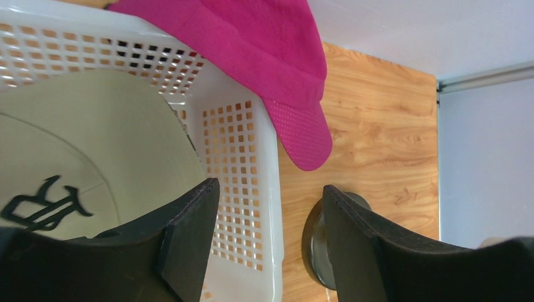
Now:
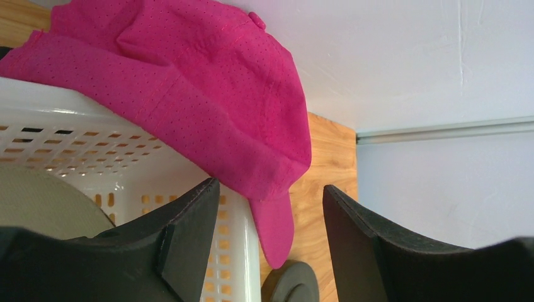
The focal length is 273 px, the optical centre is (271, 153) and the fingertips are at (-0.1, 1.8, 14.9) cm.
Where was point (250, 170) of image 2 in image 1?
[258, 73]
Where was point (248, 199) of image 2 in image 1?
[260, 96]
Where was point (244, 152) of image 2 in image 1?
[251, 58]
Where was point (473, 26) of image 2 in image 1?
out of view
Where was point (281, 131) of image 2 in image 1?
[297, 50]
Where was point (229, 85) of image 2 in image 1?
[251, 16]
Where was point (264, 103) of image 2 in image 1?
[281, 28]
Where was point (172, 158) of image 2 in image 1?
[214, 74]
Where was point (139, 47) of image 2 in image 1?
out of view
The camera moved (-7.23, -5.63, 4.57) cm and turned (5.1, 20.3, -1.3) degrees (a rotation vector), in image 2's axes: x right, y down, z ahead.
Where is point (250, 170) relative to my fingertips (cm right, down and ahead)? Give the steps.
Match in image 1: (258, 73)
Lens distortion: small
Corrected for the turn = (258, 73) rotated by (-5.1, -20.3, 1.3) degrees = (158, 92)
Shift in x = 158 − 250 = -92 px
Pixels from centre = 158 − 271 = -113 px
Depth = (focal length × move right − pixels from centre × move ahead) ÷ shift = (273 × (-7.23) − (-113) × 4.57) ÷ (-92) = (-1973.79 − (-516.41)) ÷ (-92) = -1457.38 ÷ (-92) = 15.8 cm
Right of the camera = (x − centre x) × depth ÷ focal length = (250 − 271) × 15.8 ÷ 273 = -1.2 cm
Down from the camera = (y − centre y) × depth ÷ focal length = (170 − 153) × 15.8 ÷ 273 = 1.0 cm
From the fingertips = (right, down, depth) − fingertips = (-1.2, 1.0, 15.8) − (-0.1, 1.8, 14.9) = (-1.1, -0.8, 0.9) cm
Would closing now pinch that exact spot? maybe
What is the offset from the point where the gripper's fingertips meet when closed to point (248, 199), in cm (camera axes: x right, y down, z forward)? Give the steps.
Match in image 1: (260, 96)
Lens distortion: small
Corrected for the turn = (260, 96) rotated by (-5.1, -20.3, 1.3) degrees = (159, 116)
Shift in x = 159 − 248 = -89 px
Pixels from centre = 159 − 271 = -112 px
Depth = (focal length × move right − pixels from centre × move ahead) ÷ shift = (273 × (-7.23) − (-112) × 4.57) ÷ (-89) = (-1973.79 − (-511.84)) ÷ (-89) = -1461.95 ÷ (-89) = 16.4 cm
Right of the camera = (x − centre x) × depth ÷ focal length = (248 − 271) × 16.4 ÷ 273 = -1.4 cm
Down from the camera = (y − centre y) × depth ÷ focal length = (199 − 153) × 16.4 ÷ 273 = 2.8 cm
From the fingertips = (right, down, depth) − fingertips = (-1.4, 2.8, 16.4) − (-0.1, 1.8, 14.9) = (-1.3, 1.0, 1.5) cm
Would closing now pinch that exact spot? maybe
